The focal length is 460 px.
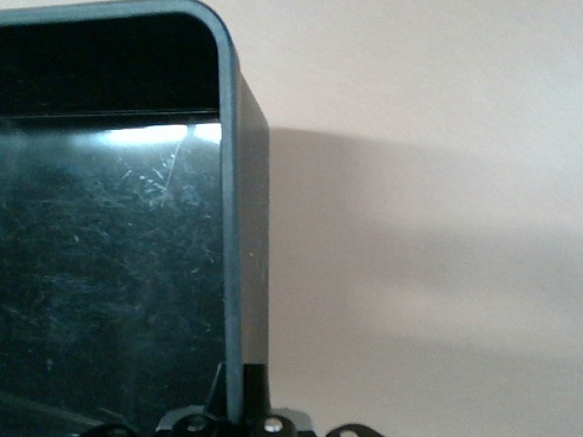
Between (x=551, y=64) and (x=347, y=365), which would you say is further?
(x=347, y=365)

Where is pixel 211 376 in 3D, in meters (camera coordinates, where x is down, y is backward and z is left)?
(0.076, -0.218, 0.039)

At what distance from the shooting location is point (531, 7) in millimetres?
226

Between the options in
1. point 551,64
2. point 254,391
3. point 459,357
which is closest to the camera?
point 254,391

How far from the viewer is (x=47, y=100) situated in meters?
0.188

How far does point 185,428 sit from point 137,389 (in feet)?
0.402

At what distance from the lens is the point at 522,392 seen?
0.261 meters

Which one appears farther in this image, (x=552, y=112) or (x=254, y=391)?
(x=552, y=112)

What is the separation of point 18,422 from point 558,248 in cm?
29.9

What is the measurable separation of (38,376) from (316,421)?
15.8 centimetres

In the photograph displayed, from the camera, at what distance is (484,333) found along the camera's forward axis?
0.257m

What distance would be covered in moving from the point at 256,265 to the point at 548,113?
17.5 cm

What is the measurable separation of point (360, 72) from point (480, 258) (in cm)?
11.8

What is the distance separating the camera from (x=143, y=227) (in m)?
0.214

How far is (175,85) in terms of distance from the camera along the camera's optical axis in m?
0.169

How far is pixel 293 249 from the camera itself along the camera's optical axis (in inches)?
10.05

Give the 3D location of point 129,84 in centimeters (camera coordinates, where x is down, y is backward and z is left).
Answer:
(-4.9, -16.7, 6.0)

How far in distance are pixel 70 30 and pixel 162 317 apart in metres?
0.139

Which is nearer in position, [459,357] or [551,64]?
[551,64]

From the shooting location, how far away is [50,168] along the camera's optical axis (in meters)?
0.215

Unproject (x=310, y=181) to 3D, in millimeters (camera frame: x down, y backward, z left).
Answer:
(-20, -248, -10)

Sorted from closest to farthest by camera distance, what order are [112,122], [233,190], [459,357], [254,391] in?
1. [233,190]
2. [254,391]
3. [112,122]
4. [459,357]

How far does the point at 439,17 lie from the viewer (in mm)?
230
